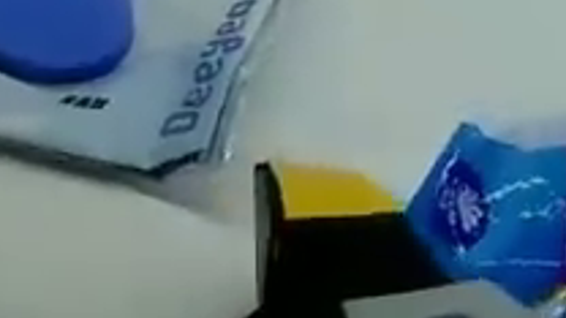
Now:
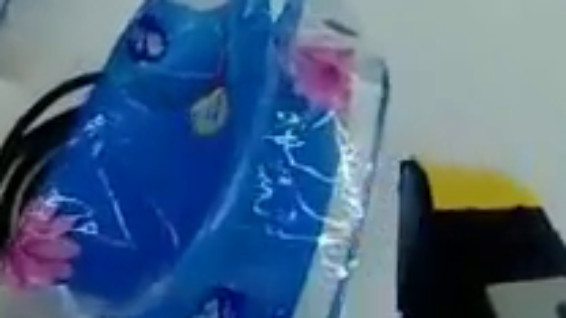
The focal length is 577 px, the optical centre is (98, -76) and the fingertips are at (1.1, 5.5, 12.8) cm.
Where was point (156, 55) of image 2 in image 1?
[473, 230]
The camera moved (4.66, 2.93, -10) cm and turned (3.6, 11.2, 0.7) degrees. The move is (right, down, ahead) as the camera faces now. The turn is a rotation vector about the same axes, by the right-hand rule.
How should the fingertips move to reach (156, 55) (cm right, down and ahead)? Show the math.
Match in image 1: (473, 230)
Lens distortion: too large to triangulate
Depth by eye ≈ 20.9 cm
Right of the camera ≈ 2.2 cm
Down from the camera ≈ 4.9 cm
From the fingertips = (right, down, depth) − fingertips = (2.2, 4.9, 20.9) − (1.1, 5.5, 12.8) = (1.1, -0.6, 8.1) cm
Is that point where the fingertips would close? no
